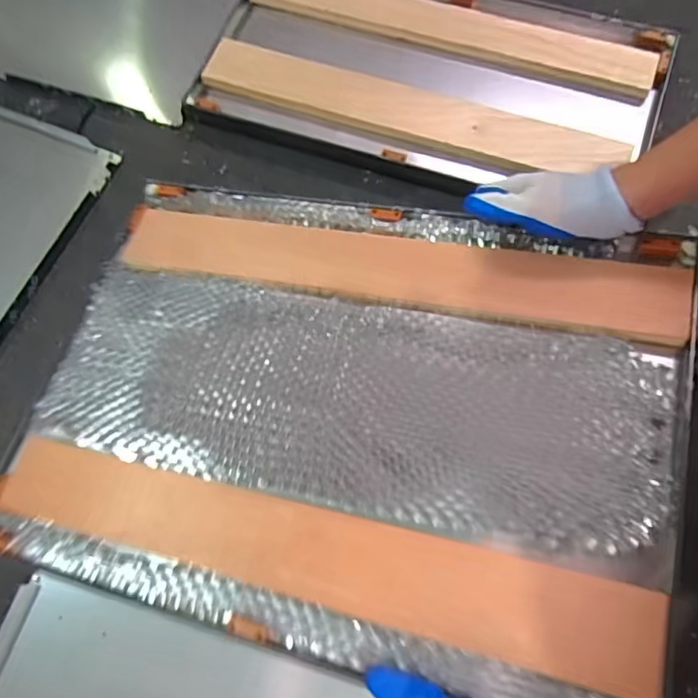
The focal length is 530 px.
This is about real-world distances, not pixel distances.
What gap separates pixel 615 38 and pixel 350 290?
52.1 cm

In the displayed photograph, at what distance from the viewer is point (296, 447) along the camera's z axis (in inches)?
17.61

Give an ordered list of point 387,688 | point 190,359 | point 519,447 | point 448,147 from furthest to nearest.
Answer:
point 448,147, point 190,359, point 519,447, point 387,688

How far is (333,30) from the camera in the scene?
74.7cm

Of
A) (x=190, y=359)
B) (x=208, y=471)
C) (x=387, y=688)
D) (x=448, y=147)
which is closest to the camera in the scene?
(x=387, y=688)

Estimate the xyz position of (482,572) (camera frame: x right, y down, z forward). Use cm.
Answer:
(9.3, 15.6, 35.2)

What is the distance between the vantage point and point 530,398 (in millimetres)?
422

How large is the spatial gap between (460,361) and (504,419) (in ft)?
0.20

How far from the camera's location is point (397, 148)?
672mm

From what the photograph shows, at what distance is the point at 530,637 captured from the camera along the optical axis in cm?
32.6

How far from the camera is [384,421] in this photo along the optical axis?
446 mm

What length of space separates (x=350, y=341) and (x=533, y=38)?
50.6 cm

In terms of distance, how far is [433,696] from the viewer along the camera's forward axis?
0.32 meters

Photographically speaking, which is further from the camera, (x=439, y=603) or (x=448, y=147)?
(x=448, y=147)

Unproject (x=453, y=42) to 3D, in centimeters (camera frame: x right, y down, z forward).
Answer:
(13.6, -38.9, 70.9)

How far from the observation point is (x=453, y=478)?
0.41m

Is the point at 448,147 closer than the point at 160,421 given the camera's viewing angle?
No

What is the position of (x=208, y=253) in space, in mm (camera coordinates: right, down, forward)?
(-142, -94, 554)

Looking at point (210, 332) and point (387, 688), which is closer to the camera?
point (387, 688)

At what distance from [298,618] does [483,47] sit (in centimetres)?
70.0

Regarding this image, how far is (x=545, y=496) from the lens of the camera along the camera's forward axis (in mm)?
380

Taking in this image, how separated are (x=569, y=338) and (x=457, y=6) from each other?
52.7cm

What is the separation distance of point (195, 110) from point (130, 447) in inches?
18.06
